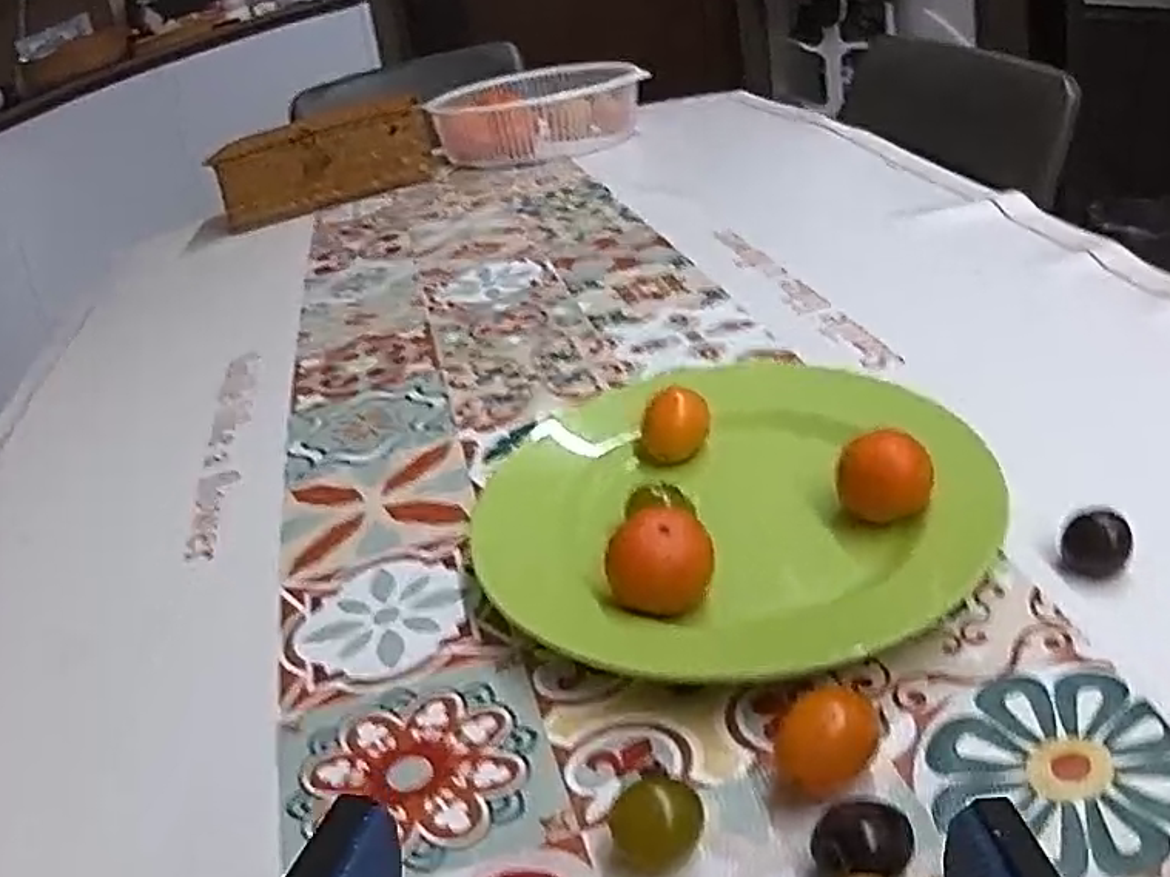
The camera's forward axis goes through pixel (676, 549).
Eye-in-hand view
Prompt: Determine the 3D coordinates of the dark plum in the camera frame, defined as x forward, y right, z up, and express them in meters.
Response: (0.246, 0.051, -0.074)

